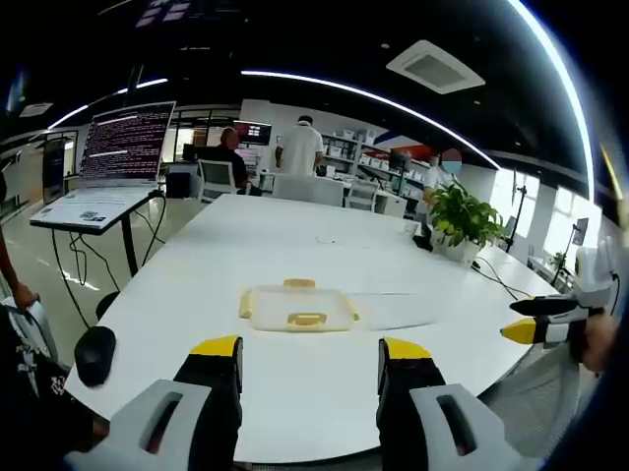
Input: What's the distance to the spot at 234,140 from the camera position?
Options: 2.05 m | 0.44 m | 4.41 m | 0.95 m
Output: 2.05 m
Input: So how far away from us is the spot at 294,308 in this picture?
Options: 0.35 m | 0.76 m
Output: 0.35 m
Input: The spot at 356,347: less than 0.22 m from camera?
Options: Yes | No
Output: No
Input: What depth does the camera see the spot at 400,168 at?
Options: 8.07 m | 2.62 m | 4.60 m
Output: 4.60 m
Input: Range to the spot at 464,132?
Options: 2.11 m | 4.00 m
Output: 4.00 m
Input: From where this photo was taken, how far away is the spot at 236,140?
Options: 0.74 m | 1.24 m | 2.07 m | 3.46 m
Output: 2.07 m
Input: distance from camera to the spot at 328,264?
Options: 0.54 m | 0.96 m
Output: 0.54 m
